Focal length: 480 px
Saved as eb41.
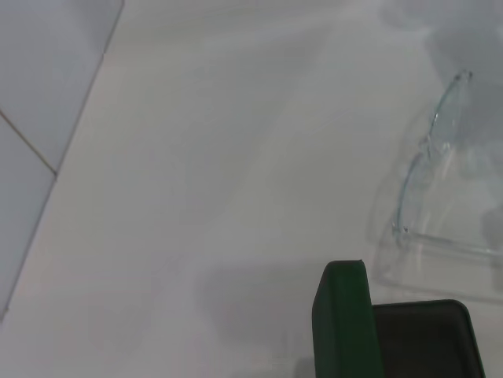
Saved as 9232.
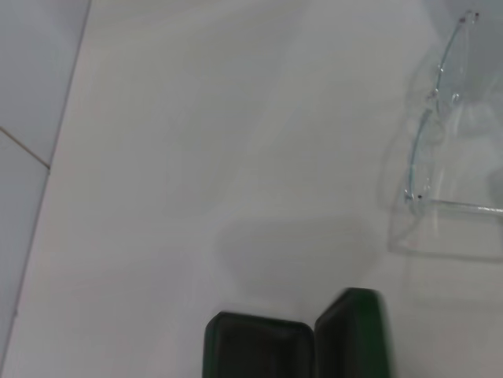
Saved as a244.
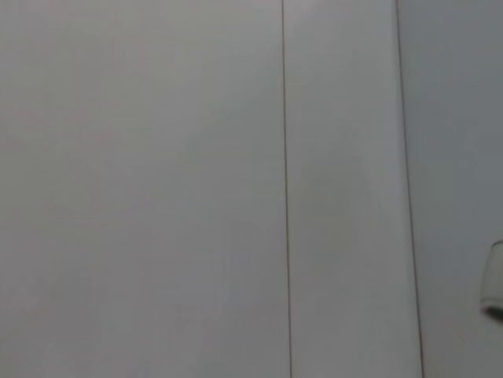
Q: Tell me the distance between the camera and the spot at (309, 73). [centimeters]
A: 73 centimeters
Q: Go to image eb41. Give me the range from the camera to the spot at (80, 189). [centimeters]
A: 45 centimeters
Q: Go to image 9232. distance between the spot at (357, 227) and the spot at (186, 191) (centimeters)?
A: 14 centimeters
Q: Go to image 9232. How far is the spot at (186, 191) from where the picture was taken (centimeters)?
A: 38 centimeters
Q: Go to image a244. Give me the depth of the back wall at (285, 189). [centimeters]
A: 63 centimeters
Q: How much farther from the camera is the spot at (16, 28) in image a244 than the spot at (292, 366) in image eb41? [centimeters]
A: 10 centimeters
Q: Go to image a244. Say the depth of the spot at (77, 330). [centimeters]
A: 40 centimeters
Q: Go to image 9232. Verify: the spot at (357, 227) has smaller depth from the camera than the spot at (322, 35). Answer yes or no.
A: Yes
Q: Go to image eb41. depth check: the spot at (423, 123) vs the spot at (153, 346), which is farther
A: The spot at (423, 123)
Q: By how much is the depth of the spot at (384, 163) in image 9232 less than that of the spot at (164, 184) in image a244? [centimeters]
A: 15 centimeters
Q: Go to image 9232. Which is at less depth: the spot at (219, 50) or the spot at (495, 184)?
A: The spot at (495, 184)
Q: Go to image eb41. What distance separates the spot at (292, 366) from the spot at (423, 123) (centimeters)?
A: 22 centimeters
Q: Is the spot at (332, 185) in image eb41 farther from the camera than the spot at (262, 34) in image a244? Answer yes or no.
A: No
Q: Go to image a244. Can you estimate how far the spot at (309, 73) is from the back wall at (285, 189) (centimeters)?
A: 21 centimeters
